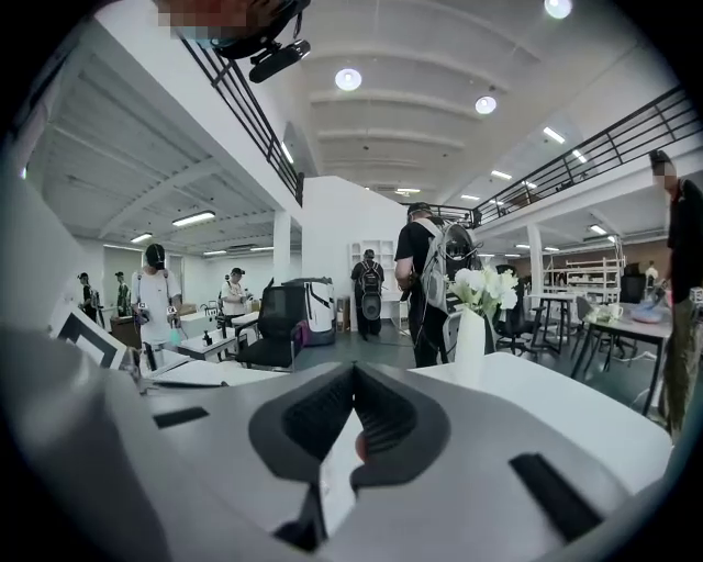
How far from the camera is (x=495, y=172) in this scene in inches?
206.87

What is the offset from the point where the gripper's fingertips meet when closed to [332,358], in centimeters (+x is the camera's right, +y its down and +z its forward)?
(-31.5, 104.6, 210.1)

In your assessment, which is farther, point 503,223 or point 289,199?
point 503,223

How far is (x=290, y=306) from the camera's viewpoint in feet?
5.381

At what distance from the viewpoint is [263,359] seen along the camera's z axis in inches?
45.28

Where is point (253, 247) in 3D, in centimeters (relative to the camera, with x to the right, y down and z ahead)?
(-369.7, -120.5, 542.0)

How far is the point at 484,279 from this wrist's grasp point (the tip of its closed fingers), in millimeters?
374

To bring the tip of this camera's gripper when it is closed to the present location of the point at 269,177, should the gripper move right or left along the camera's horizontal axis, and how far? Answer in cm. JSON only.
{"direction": "left", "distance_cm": 134.7}

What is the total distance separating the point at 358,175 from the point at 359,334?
7.661m

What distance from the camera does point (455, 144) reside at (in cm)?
492.4

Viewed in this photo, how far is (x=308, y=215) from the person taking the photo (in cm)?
391.5

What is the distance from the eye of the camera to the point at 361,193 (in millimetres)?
3869

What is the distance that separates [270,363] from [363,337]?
6.631 feet

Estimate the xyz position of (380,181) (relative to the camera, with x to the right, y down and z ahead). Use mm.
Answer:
(1346, -5245, 7974)

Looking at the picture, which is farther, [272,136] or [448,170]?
[448,170]

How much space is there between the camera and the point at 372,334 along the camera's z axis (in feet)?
10.081

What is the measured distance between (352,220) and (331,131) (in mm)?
4095

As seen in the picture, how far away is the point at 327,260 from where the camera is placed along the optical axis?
12.667ft

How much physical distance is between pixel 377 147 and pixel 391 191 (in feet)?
9.752

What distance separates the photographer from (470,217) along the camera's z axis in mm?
5988

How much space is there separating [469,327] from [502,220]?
20.148 feet

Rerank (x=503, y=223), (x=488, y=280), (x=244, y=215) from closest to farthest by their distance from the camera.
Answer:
(x=488, y=280) < (x=244, y=215) < (x=503, y=223)

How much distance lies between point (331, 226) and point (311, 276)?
1282 mm

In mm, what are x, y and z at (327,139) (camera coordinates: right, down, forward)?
(-1034, -5353, 5154)

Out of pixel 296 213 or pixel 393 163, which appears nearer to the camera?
pixel 296 213

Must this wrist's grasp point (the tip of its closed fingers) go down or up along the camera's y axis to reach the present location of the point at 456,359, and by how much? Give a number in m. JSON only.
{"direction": "down", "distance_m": 0.155}

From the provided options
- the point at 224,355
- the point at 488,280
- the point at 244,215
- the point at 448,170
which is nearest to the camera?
the point at 488,280
